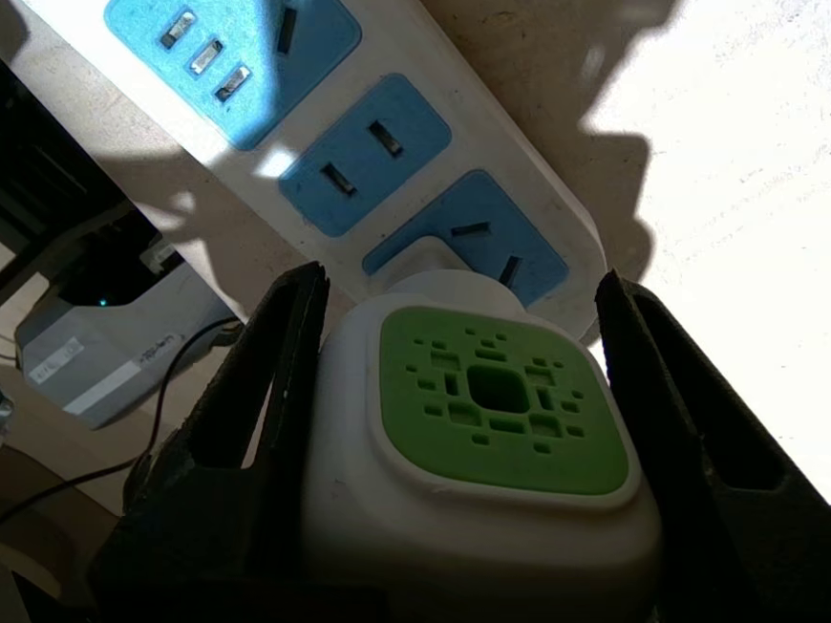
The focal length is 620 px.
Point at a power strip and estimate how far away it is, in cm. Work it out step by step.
Location: (294, 67)
Opposite edges: (242, 197), (418, 1)
Span in the image = sqrt((418 - 242)**2 + (197 - 1)**2) = 263 px
Physical span ~ 5.6 cm
Distance = focal length * physical span / span in the image = 620 * 5.6 / 263 = 13.2 cm
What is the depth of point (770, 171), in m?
0.158
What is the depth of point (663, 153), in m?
0.154
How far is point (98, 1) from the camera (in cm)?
11.7
